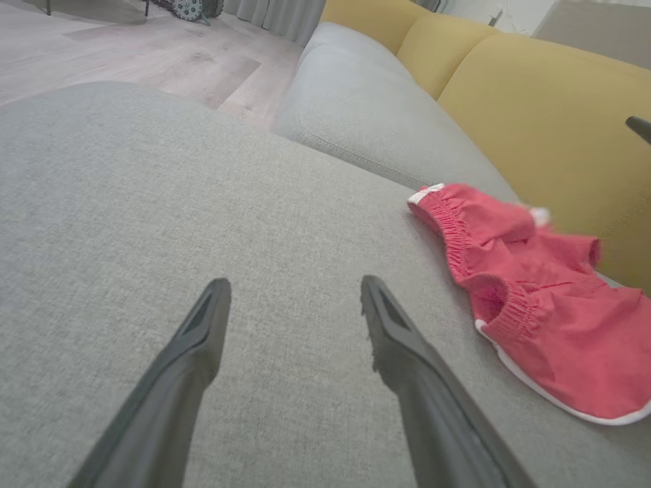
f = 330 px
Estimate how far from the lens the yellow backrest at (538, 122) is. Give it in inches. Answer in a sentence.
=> The yellow backrest at (538, 122) lies at roughly 35.2 inches from the camera.
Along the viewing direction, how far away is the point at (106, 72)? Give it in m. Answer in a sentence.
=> Measured from the camera, the point at (106, 72) is 1.146 meters away.
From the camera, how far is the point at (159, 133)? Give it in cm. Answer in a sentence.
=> The point at (159, 133) appears at a camera distance of 29.4 centimeters.
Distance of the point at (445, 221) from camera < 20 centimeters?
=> nope
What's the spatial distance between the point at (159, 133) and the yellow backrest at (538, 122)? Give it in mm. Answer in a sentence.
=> The estimated distance from the yellow backrest at (538, 122) to the point at (159, 133) is 938 millimeters.
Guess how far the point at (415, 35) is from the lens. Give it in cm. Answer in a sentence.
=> The point at (415, 35) lies at roughly 217.2 centimeters from the camera.
